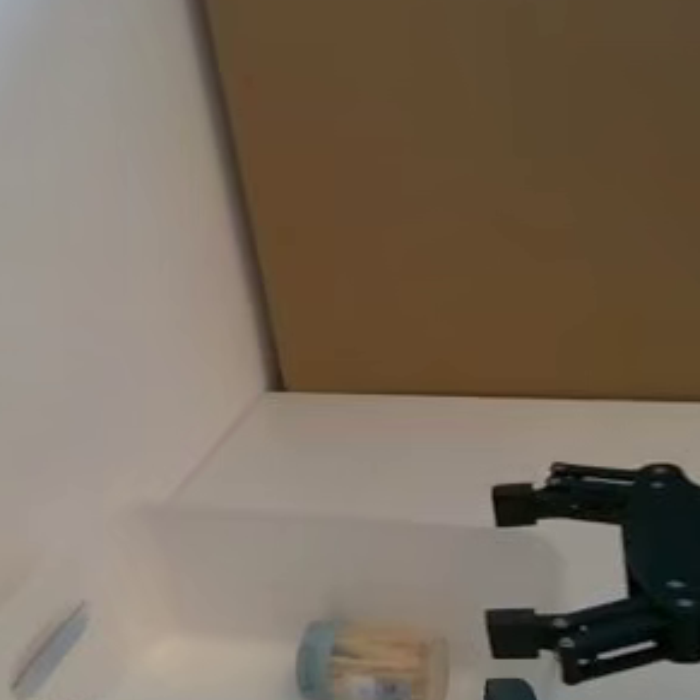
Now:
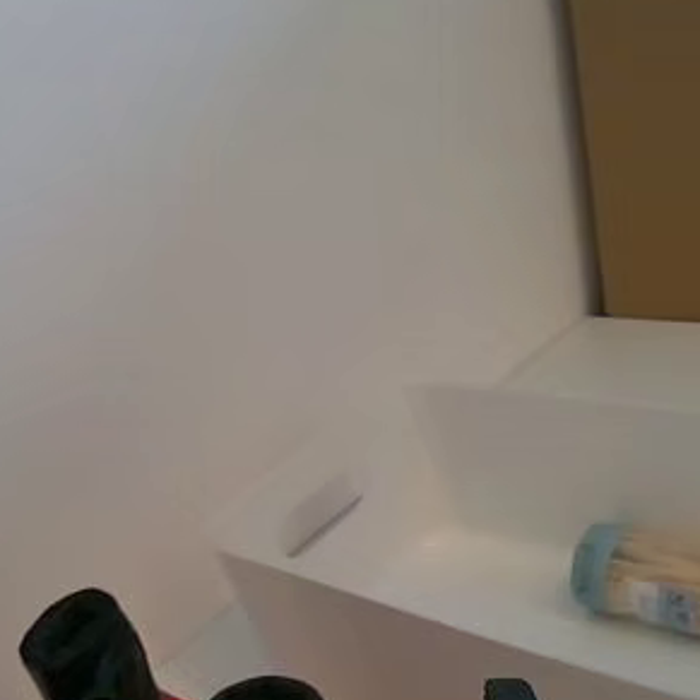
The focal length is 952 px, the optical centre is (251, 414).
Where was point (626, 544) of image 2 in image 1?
[342, 641]
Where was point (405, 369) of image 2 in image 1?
[109, 472]
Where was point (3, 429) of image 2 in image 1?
out of view
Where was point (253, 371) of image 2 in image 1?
out of view
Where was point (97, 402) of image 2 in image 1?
out of view
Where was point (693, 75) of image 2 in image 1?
[343, 178]
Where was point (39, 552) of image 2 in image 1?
out of view
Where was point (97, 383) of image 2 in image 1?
out of view
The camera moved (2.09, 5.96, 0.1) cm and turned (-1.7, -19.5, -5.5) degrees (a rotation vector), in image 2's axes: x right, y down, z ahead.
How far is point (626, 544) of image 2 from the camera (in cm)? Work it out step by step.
Match in image 1: (342, 641)
Lens distortion: small
Without the rotation = (342, 641) rotated by (1.7, 19.5, 5.5) degrees = (668, 656)
Disparity in y = 656 − 544 = 112 px
Pixels from centre = 656 − 414 = 242 px
Depth = (focal length × move down − pixels from centre × move ahead) / disparity = (952 × 5.96 − 242 × 0.1) / 112 = (5673.92 − 24.2) / 112 = 5649.72 / 112 = 50.4 cm
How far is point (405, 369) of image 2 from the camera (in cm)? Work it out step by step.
Match in image 1: (109, 472)
Lens distortion: small
Without the rotation = (109, 472) rotated by (1.7, 19.5, 5.5) degrees = (432, 446)
Disparity in y = 446 − 369 = 77 px
Pixels from centre = 446 − 414 = 32 px
Depth = (focal length × move down − pixels from centre × move ahead) / disparity = (952 × 5.96 − 32 × 0.1) / 77 = (5673.92 − 3.2) / 77 = 5670.72 / 77 = 73.6 cm
